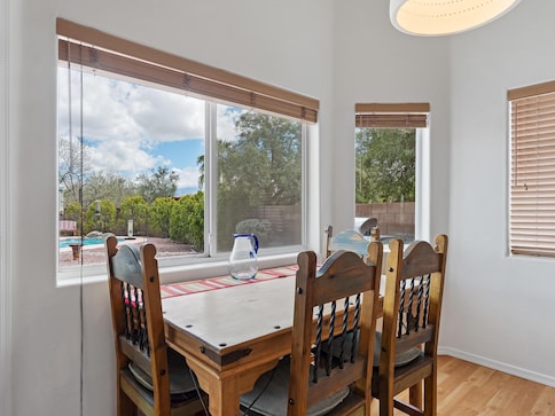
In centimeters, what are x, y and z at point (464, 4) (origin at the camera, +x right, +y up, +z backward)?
(72, 79, -139)

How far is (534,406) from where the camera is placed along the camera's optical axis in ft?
6.94

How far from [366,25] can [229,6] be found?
1231mm

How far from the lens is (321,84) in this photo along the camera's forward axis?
2680 mm

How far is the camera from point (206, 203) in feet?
6.90

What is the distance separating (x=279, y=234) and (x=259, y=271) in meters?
0.43

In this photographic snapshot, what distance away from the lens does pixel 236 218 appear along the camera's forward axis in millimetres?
2257

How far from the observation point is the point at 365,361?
4.10 ft

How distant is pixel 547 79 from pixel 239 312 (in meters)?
2.53

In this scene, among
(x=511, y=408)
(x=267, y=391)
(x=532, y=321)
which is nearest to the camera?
(x=267, y=391)

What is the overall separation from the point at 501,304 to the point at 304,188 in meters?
1.65

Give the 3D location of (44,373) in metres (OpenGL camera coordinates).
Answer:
(-0.98, -0.70, -1.36)

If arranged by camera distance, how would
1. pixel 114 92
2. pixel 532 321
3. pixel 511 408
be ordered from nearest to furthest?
1. pixel 114 92
2. pixel 511 408
3. pixel 532 321

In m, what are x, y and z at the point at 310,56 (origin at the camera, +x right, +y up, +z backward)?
(0.24, 1.13, -2.59)

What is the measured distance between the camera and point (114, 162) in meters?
1.70

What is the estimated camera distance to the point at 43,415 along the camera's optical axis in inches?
53.4

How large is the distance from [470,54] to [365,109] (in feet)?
2.82

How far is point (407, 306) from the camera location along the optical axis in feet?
5.07

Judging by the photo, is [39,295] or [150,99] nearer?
[39,295]

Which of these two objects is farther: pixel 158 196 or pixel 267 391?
pixel 158 196

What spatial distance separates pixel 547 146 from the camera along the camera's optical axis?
2428mm

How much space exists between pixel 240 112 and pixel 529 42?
6.63 ft

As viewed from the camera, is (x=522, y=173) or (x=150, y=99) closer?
(x=150, y=99)
